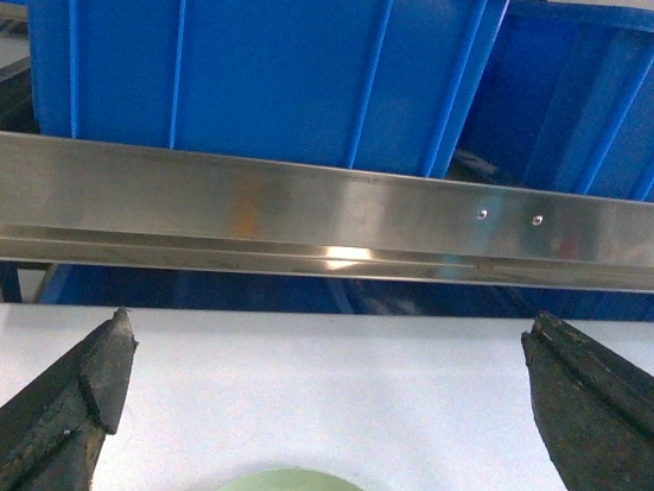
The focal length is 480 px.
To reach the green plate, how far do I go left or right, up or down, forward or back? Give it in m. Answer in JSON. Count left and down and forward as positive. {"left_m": 0.009, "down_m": 0.247, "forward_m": 0.115}
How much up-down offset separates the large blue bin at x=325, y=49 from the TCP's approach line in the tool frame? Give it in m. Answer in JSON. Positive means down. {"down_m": -0.012}
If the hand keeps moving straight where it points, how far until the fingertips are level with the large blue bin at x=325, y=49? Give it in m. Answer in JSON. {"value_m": 0.265}
